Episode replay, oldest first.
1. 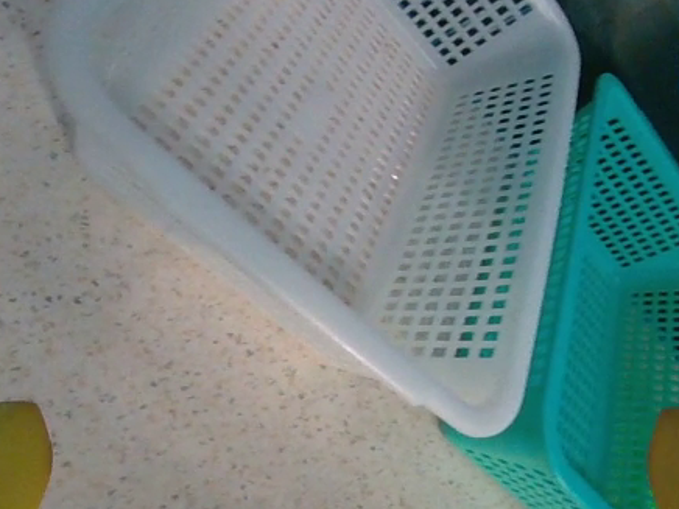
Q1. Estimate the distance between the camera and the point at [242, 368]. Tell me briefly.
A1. Around 32.4 cm.

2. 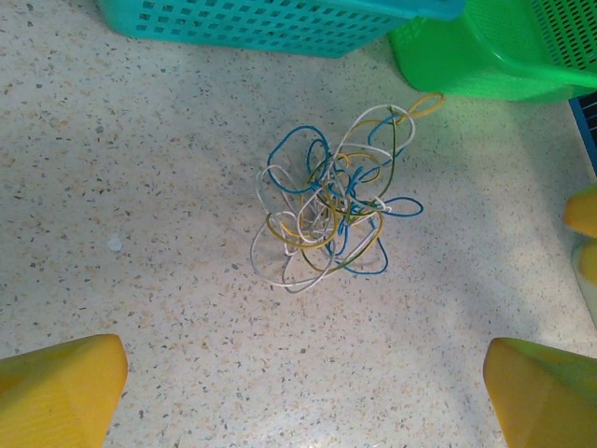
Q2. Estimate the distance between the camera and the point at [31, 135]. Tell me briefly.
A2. Approximately 20.1 cm.

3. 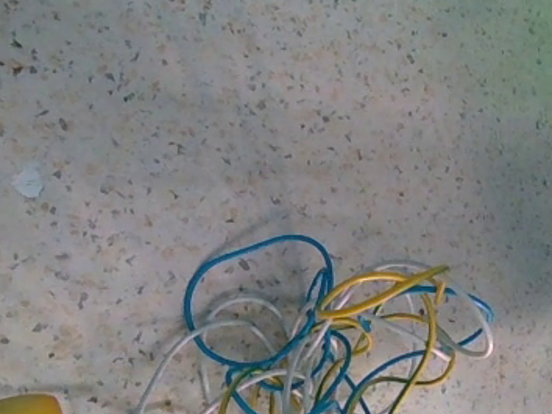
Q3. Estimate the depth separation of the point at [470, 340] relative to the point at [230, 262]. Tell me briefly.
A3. 5.9 cm farther.

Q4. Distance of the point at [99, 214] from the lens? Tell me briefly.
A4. About 18.9 cm from the camera.

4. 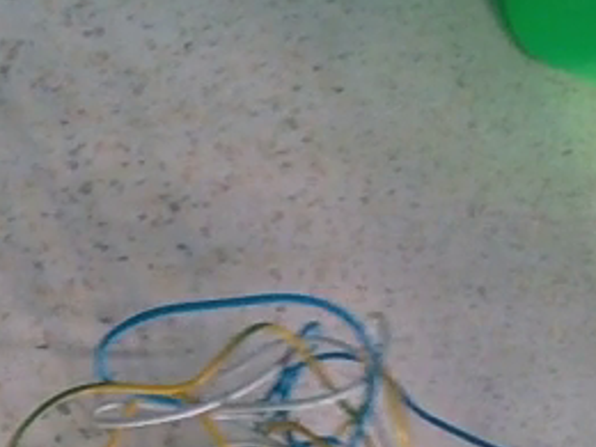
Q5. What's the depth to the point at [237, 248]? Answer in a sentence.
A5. Its depth is about 27.1 cm.

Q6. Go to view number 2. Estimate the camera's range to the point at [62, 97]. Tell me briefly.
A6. Depth: 21.3 cm.

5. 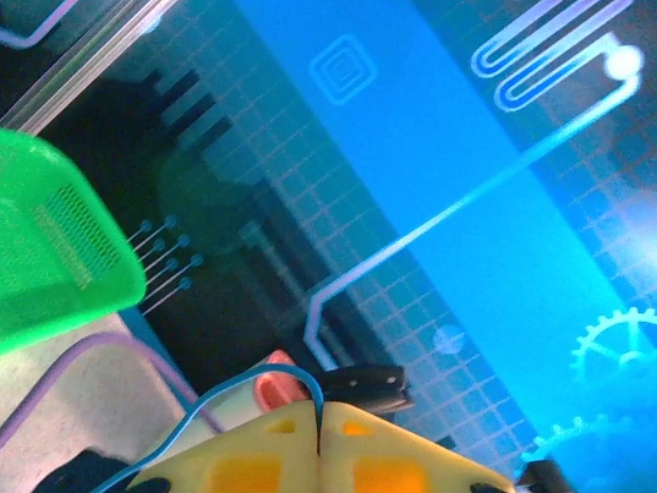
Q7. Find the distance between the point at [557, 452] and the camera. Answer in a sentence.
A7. I'd say 67.2 cm.

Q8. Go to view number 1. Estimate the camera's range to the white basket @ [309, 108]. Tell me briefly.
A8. Close to 38.9 cm.

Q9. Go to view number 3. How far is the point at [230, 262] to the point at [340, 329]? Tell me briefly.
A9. 5.2 cm or so.

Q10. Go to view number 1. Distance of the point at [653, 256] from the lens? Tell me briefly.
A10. Looks like 61.0 cm.

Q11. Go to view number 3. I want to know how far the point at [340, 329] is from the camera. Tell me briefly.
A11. About 22.9 cm from the camera.

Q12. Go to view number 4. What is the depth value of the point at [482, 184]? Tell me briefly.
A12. 36.8 cm or so.

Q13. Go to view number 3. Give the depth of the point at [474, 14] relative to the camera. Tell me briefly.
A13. 29.3 cm, roughly.

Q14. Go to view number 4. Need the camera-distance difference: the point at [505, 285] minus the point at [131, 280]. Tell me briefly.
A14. Roughly 12.4 cm farther from the camera.

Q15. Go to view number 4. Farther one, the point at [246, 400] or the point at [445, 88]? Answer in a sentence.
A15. The point at [445, 88] is more distant.

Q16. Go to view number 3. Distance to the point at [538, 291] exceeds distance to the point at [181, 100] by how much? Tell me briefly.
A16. Around 9.8 cm deeper.

